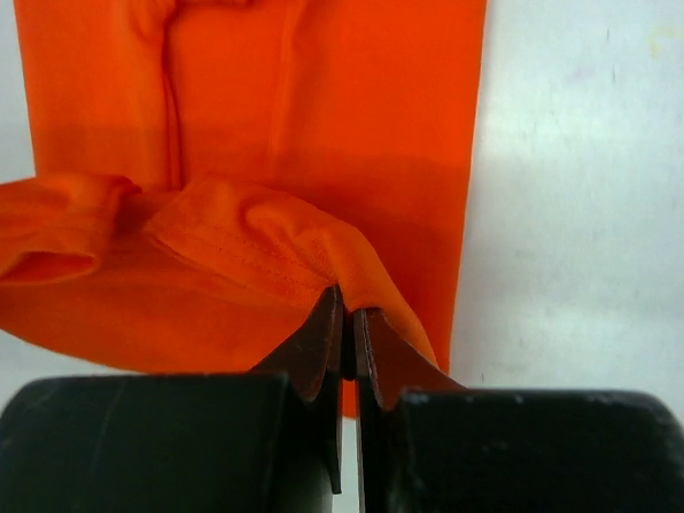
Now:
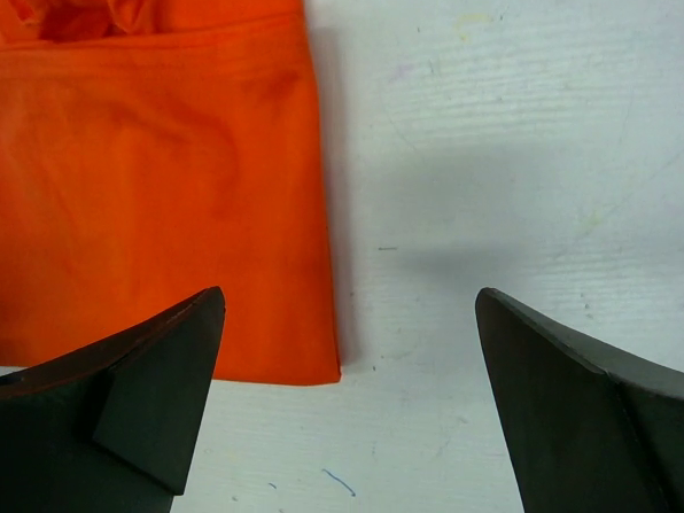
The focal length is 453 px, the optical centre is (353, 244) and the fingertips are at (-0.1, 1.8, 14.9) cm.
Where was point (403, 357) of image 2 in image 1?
[515, 369]
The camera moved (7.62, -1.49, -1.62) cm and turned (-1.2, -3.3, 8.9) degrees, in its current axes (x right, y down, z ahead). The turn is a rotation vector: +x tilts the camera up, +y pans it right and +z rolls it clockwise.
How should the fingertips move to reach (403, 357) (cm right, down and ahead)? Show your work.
In image 1: (515, 369)
Lens distortion: small
Corrected for the turn = (515, 369) rotated by (1.2, 3.3, -8.9) degrees = (561, 333)
Disparity in x = 561 - 403 = 158 px
Pixels from centre = 561 - 353 = 208 px
Depth = (focal length * move right - pixels from centre * move ahead) / disparity = (453 * 7.62 - 208 * (-1.62)) / 158 = (3451.86 - (-336.96)) / 158 = 3788.82 / 158 = 24.0 cm
Right of the camera = (x - centre x) * depth / focal length = (403 - 353) * 24.0 / 453 = 2.6 cm
Down from the camera = (y - centre y) * depth / focal length = (357 - 244) * 24.0 / 453 = 6.0 cm
Offset = (right, down, depth) - fingertips = (2.6, 6.0, 24.0) - (-0.1, 1.8, 14.9) = (2.7, 4.2, 9.1) cm
Would the fingertips close on that exact spot? no
